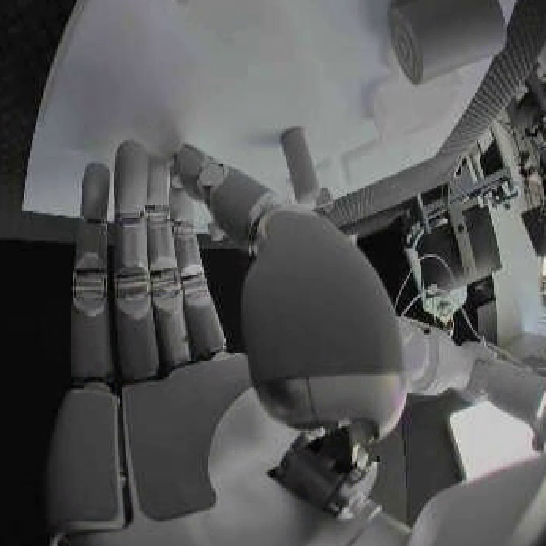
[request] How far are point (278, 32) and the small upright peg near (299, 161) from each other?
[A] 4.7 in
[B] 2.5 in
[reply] [B]
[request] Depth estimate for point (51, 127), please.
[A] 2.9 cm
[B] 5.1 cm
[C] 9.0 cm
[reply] [B]
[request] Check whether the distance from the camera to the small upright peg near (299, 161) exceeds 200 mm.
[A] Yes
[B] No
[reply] [B]
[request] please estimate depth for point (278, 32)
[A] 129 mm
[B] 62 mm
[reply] [B]
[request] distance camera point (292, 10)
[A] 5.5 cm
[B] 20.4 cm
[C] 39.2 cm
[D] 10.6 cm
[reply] [A]
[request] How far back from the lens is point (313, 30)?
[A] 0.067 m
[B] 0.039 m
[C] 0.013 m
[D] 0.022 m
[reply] [A]
